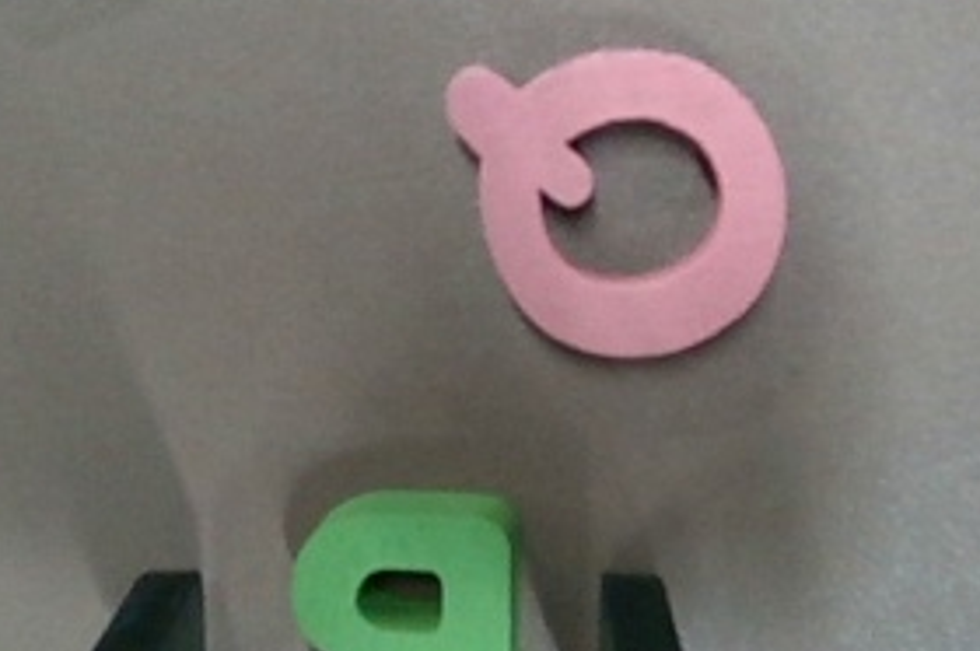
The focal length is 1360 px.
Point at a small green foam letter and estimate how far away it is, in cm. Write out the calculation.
Location: (407, 575)
Edges: (306, 637), (516, 637)
Span in the image = 516 - 306 = 210 px
Physical span ~ 2.4 cm
Distance = focal length * physical span / span in the image = 1360 * 2.4 / 210 = 15.5 cm
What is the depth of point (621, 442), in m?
0.154
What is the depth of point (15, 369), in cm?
16.3
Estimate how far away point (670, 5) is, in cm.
14.9
